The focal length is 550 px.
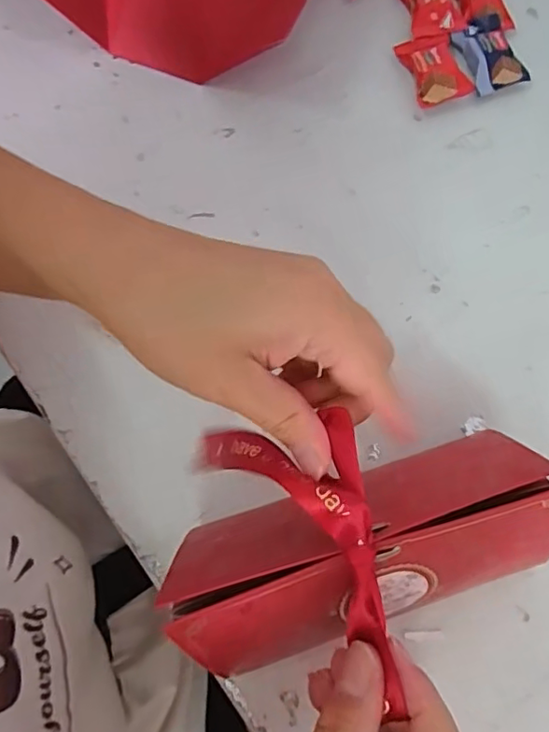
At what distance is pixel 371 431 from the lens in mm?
296

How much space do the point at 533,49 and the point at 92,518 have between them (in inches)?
17.15

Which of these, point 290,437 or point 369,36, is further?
point 369,36

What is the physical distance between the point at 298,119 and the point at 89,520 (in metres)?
0.295

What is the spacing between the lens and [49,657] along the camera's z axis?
10.61 inches

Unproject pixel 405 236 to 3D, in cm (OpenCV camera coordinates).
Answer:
(8.2, -8.0, 32.3)

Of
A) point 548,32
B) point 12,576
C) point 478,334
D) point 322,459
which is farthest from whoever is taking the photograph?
point 548,32

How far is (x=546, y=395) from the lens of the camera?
289 mm

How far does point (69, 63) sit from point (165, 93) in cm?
7.4

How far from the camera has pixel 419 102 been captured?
0.336 m

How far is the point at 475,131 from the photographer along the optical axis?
0.333 meters

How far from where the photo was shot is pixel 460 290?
0.310 metres

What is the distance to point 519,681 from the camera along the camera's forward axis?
257mm

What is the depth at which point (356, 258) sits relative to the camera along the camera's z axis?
1.062 feet

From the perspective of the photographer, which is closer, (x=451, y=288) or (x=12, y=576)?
(x=12, y=576)

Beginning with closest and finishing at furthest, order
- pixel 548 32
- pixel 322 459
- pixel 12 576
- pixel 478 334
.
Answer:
1. pixel 322 459
2. pixel 12 576
3. pixel 478 334
4. pixel 548 32

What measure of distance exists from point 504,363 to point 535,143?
0.489ft

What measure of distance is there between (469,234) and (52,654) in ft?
0.997

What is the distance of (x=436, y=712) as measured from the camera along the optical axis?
0.174 m

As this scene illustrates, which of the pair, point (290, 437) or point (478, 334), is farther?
point (478, 334)

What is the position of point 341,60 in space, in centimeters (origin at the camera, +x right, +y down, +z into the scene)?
(4.8, -20.8, 35.9)

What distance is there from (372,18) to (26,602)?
399mm

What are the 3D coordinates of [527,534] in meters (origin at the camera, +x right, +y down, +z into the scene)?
(0.105, 0.069, 0.214)
